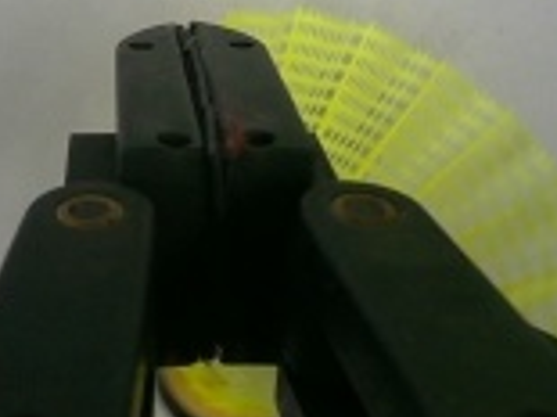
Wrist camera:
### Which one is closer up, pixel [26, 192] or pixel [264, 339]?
pixel [264, 339]

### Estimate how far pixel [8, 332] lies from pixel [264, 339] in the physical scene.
38 millimeters

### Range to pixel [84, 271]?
70 millimeters

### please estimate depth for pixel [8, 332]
61 millimeters

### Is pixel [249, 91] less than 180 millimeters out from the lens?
yep

